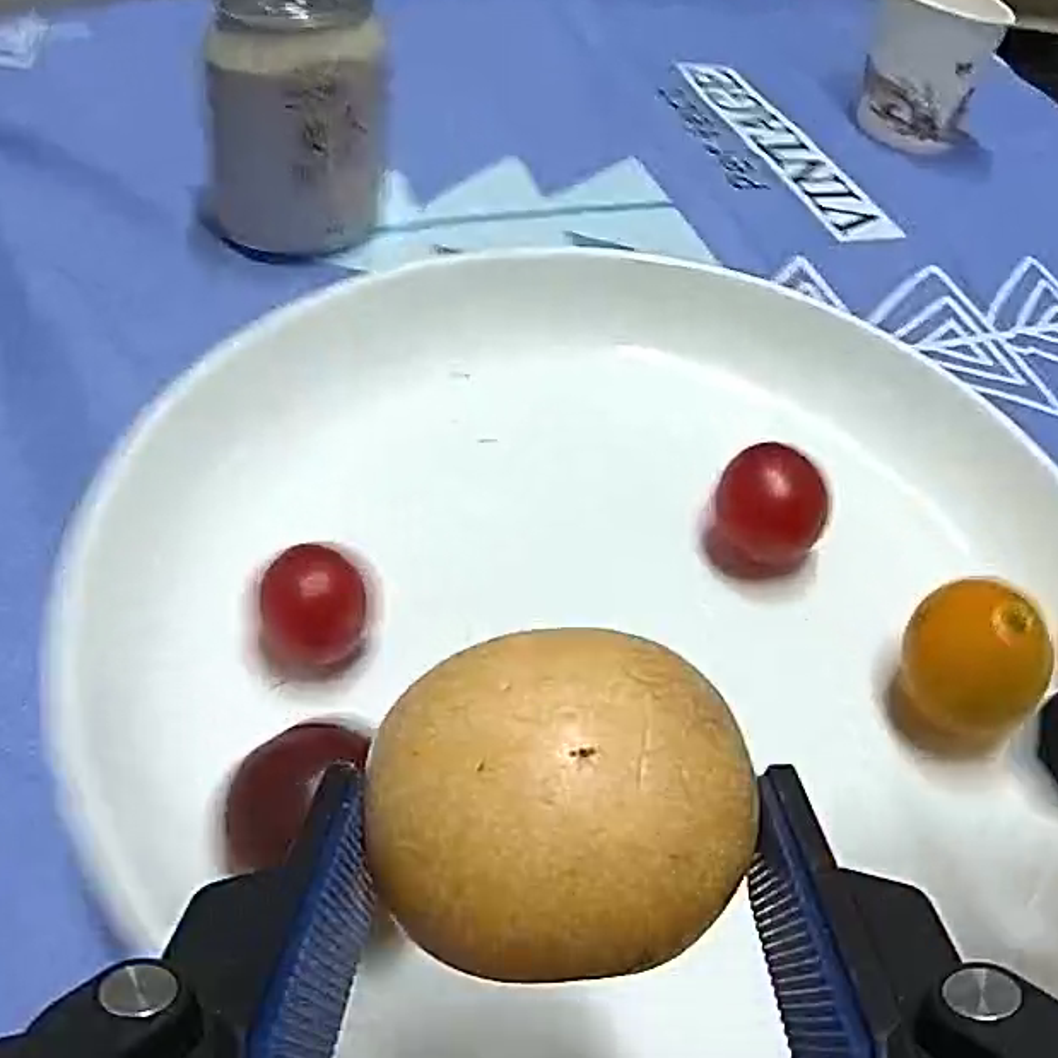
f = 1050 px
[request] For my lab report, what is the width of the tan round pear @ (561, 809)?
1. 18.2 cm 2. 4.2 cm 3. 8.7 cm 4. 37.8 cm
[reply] 2
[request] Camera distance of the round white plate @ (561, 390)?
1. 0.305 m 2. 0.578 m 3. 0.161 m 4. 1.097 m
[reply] 1
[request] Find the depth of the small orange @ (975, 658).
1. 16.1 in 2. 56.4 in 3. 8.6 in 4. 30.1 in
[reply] 3
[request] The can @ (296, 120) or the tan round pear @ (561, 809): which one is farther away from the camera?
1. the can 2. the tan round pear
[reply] 1
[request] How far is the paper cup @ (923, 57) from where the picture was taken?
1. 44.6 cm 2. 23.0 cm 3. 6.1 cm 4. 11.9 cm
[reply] 1
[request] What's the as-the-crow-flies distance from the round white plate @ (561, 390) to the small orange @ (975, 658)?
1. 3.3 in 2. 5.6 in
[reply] 2
